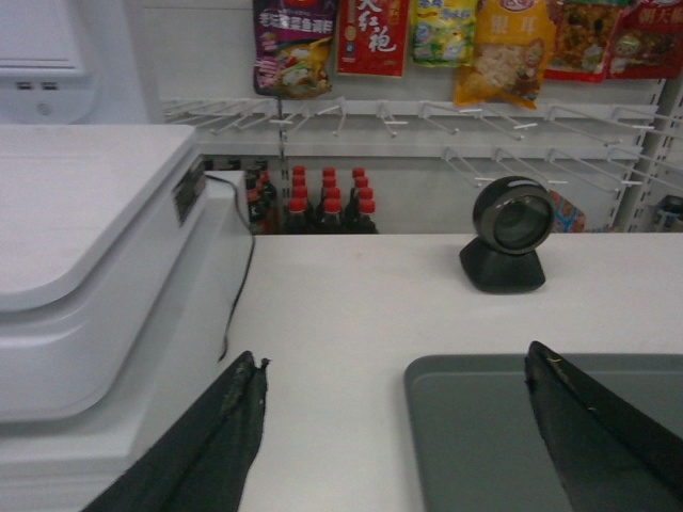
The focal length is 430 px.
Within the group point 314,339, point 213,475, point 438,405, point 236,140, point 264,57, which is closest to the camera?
point 213,475

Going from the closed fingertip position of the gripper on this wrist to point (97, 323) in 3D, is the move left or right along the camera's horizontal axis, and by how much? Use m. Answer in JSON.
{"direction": "left", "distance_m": 0.131}

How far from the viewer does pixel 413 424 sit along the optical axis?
34.6 cm

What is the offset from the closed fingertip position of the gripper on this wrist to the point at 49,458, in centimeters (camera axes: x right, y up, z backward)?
(-15.1, -7.1, -10.4)

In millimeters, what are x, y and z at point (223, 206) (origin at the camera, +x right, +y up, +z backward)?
(-135, 62, -470)

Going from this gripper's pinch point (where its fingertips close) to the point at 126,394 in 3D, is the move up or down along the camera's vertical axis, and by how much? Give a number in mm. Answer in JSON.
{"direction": "down", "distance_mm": 50}

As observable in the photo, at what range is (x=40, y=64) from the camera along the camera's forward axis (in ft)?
1.455

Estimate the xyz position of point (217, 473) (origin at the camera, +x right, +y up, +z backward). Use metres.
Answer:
(-0.023, -0.037, -0.076)

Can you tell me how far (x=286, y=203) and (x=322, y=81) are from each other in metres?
0.309

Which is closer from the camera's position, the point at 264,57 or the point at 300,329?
the point at 300,329

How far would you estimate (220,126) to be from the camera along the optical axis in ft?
3.380

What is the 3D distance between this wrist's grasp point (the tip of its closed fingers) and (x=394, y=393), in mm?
307

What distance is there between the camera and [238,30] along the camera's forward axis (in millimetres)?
928

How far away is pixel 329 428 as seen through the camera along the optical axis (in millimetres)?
356

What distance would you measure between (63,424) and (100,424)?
0.019 m

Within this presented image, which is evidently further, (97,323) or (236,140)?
(236,140)

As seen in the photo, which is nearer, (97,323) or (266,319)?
(97,323)

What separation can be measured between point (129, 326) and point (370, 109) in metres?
0.871

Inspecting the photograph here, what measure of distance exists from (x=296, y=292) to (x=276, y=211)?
534mm

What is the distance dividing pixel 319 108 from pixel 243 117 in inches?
7.04

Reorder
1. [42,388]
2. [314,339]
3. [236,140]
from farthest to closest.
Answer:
1. [236,140]
2. [314,339]
3. [42,388]

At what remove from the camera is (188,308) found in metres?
0.314

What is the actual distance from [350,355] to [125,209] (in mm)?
256

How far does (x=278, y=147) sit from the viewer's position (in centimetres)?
105.3

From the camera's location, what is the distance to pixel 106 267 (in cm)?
22.5

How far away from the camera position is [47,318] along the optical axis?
0.618 ft

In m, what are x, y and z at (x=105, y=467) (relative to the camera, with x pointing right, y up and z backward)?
(-0.119, -0.101, -0.210)
